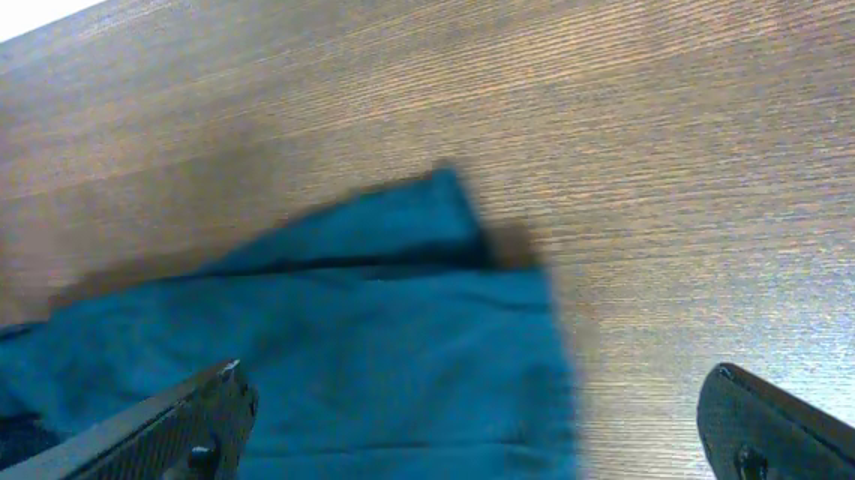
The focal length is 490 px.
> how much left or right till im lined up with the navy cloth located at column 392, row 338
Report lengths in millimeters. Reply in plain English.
In the left-right direction, the navy cloth located at column 392, row 338 is displaced from the claw by 53 millimeters to the left.
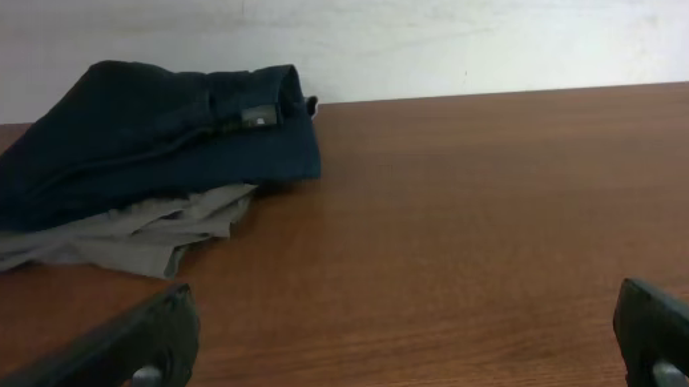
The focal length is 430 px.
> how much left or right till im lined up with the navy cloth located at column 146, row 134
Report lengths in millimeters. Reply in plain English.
In the left-right direction, the navy cloth located at column 146, row 134 is displaced from the claw by 226 millimeters to the left.
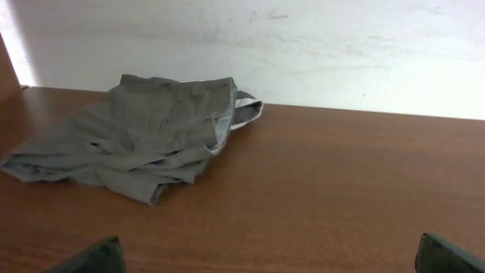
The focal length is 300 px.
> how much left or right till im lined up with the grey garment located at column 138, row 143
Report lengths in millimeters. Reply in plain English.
In the left-right direction, the grey garment located at column 138, row 143 is displaced from the claw by 181 millimeters to the left.
